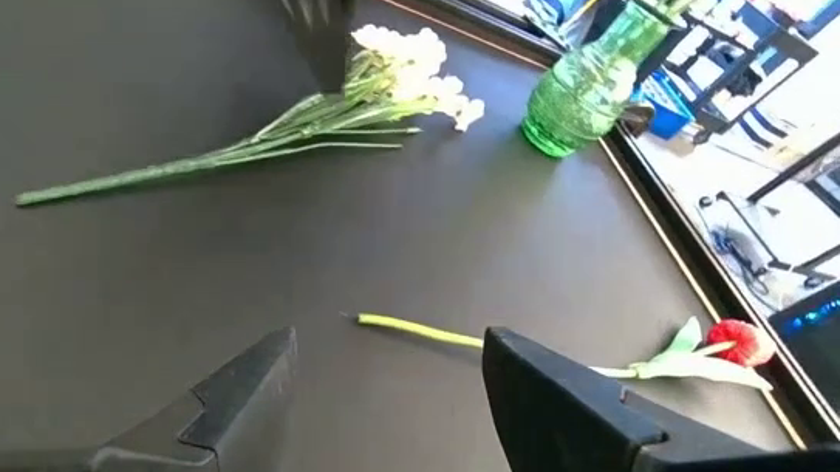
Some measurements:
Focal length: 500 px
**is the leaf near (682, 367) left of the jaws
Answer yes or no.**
no

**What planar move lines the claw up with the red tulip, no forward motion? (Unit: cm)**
right 26.9 centimetres, down 12.8 centimetres

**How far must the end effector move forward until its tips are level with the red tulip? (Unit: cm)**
21.2 centimetres

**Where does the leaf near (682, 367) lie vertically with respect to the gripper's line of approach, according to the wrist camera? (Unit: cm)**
down 12.1 centimetres

